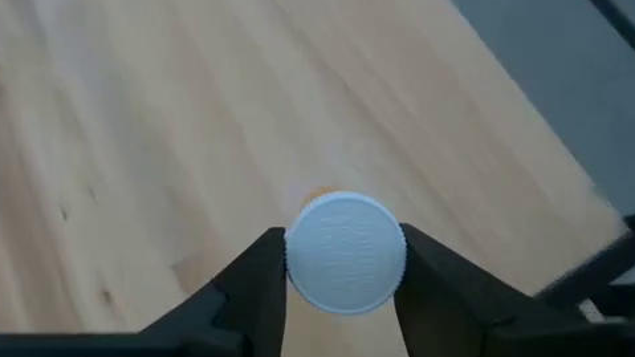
Subtracting the depth of point column 473, row 71 from that of point column 235, row 216 gives 56 millimeters.
In terms of distance to the camera, between point column 96, row 193 and point column 541, row 43 the larger belongs to point column 541, row 43.
For point column 432, row 335 versus point column 398, row 88, closer to the camera is point column 432, row 335.
The distance from the camera to point column 23, row 199 is 335 millimeters.
The Euclidean distance from point column 96, row 193 to point column 398, row 88 measures 258 millimeters.
